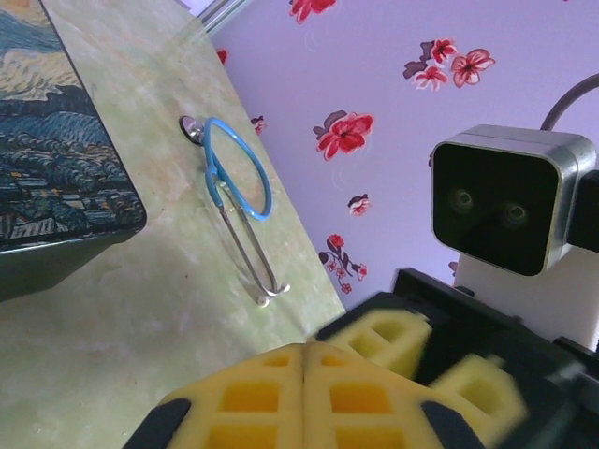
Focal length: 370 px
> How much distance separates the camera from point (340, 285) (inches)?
28.8 inches or so.
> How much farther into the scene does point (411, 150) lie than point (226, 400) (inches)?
Point (411, 150) is farther by 23.6 inches.
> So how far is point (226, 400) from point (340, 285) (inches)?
Around 26.6 inches, point to point.
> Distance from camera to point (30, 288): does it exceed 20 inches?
Nope.
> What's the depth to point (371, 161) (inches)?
Looks like 27.4 inches.
